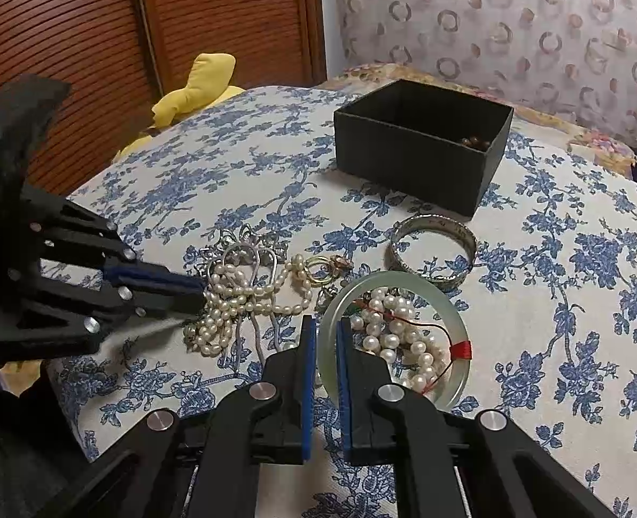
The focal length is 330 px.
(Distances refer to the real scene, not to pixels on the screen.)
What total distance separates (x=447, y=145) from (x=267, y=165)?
0.175 metres

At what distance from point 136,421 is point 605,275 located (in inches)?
12.73

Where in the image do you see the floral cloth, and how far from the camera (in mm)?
(595, 292), 169 mm

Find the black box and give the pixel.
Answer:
[421,147]

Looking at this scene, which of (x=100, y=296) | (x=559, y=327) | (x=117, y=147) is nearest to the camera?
(x=100, y=296)

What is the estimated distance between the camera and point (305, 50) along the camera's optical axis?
4.040 feet

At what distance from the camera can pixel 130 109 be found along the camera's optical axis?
771 millimetres

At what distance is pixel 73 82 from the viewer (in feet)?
1.907

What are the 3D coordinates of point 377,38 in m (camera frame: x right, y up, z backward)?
(0.392, 1.497, -1.854)

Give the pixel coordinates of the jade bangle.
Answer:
(397, 345)

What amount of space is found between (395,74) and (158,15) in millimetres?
995

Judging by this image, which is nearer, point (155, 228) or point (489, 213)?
point (489, 213)

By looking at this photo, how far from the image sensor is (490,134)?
11.06 inches

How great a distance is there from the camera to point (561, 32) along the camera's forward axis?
1.135 m

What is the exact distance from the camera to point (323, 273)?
0.684 ft

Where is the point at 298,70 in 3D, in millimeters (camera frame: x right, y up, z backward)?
(-90, 808, -1251)

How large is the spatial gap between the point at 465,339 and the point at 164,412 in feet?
0.408

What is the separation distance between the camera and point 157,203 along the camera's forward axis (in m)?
0.286

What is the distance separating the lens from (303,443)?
68 mm

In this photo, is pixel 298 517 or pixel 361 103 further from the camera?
pixel 361 103
